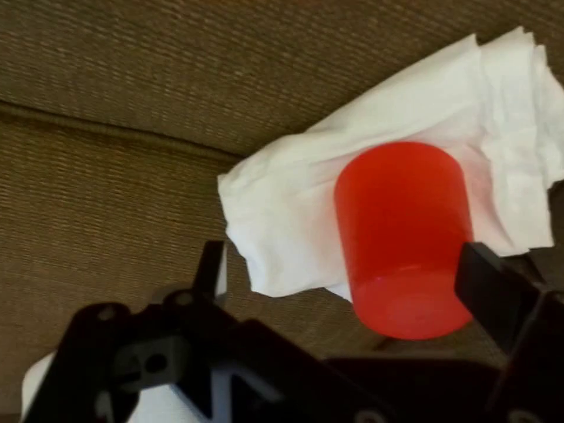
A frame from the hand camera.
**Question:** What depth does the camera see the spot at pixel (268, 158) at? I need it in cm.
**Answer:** 25.9 centimeters.

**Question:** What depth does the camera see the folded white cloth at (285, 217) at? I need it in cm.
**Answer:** 27.1 centimeters.

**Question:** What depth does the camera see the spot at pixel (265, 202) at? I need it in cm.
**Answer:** 26.9 centimeters.

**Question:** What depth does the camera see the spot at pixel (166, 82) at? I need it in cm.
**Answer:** 23.9 centimeters.

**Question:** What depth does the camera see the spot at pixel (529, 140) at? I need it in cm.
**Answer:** 23.2 centimeters.

